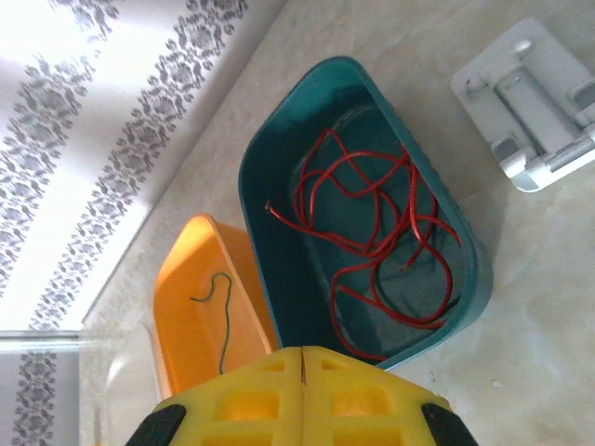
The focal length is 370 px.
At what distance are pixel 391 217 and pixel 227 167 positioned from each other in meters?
0.288

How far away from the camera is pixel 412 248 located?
0.284 meters

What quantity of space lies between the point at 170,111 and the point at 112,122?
0.282 feet

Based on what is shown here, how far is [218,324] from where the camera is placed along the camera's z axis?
1.490 ft

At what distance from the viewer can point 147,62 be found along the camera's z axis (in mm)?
500

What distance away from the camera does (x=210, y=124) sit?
1.897ft

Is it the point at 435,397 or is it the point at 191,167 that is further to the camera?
the point at 191,167

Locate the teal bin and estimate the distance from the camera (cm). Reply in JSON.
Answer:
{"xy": [270, 242], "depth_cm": 33.7}

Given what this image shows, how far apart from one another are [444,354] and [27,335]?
96.7cm

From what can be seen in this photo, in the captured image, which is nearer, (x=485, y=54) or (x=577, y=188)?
(x=577, y=188)

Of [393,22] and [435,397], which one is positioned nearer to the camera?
[435,397]

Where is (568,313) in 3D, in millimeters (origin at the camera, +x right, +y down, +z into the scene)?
(155, 50, 207)

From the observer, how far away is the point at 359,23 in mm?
377

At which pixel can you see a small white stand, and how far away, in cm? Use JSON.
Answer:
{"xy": [535, 111], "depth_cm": 21.8}

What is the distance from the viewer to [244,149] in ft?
1.614

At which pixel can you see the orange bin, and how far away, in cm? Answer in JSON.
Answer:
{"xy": [187, 268], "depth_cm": 46.6}

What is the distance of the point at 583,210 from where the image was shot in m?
0.211

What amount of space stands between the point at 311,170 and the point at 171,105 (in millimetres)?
305

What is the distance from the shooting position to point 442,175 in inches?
11.03

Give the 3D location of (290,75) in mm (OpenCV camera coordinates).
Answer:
(-9, -185, 447)
